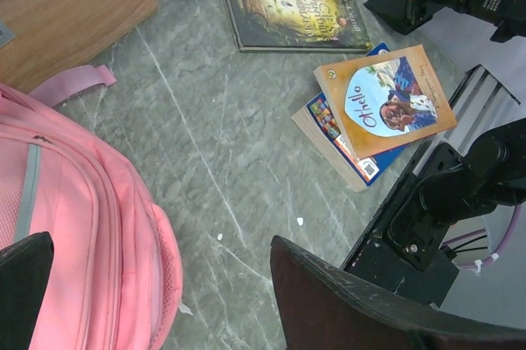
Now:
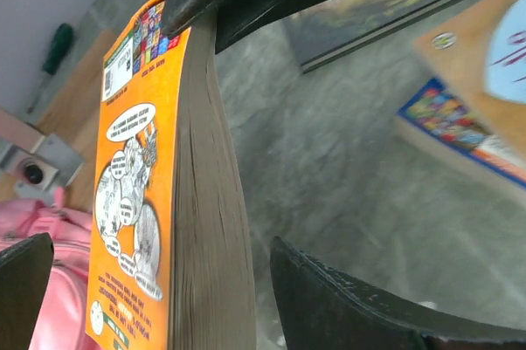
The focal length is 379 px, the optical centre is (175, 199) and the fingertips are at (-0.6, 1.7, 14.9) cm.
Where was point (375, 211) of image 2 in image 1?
[277, 161]
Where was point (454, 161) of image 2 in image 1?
[320, 143]
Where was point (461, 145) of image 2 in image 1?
[329, 135]
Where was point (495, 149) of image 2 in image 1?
[341, 142]
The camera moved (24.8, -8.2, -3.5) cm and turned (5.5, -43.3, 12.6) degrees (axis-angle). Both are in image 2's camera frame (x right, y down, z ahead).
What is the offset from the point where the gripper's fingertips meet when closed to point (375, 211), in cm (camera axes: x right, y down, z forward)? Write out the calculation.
Same point in image 1: (277, 161)
Lens distortion: small
Corrected for the turn = (277, 161) rotated by (-5.5, 43.3, -12.6) degrees = (758, 96)
Disparity in x = 758 - 375 = 383 px
Pixels from centre = 758 - 175 = 583 px
Depth = (focal length · move right - pixels from centre · move ahead) / disparity = (379 · 24.8 - 583 · (-3.5)) / 383 = (9399.2 - (-2040.5)) / 383 = 11439.7 / 383 = 29.9 cm
Right of the camera ≈ 16.0 cm
Down from the camera ≈ 1.0 cm
Offset = (right, down, depth) - fingertips = (16.0, 1.0, 29.9) - (-0.6, 1.7, 14.9) = (16.6, -0.7, 15.0) cm
Is that point where the fingertips would close? no
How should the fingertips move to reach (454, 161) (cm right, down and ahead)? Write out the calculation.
Same point in image 1: (320, 143)
Lens distortion: small
Corrected for the turn = (320, 143) rotated by (-5.5, 43.3, -12.6) degrees = (894, 26)
Disparity in x = 894 - 454 = 440 px
Pixels from centre = 894 - 175 = 719 px
Depth = (focal length · move right - pixels from centre · move ahead) / disparity = (379 · 24.8 - 719 · (-3.5)) / 440 = (9399.2 - (-2516.5)) / 440 = 11915.7 / 440 = 27.1 cm
Right of the camera ≈ 20.3 cm
Down from the camera ≈ -2.8 cm
Offset = (right, down, depth) - fingertips = (20.3, -2.8, 27.1) - (-0.6, 1.7, 14.9) = (20.9, -4.5, 12.2) cm
Is that point where the fingertips would close? no
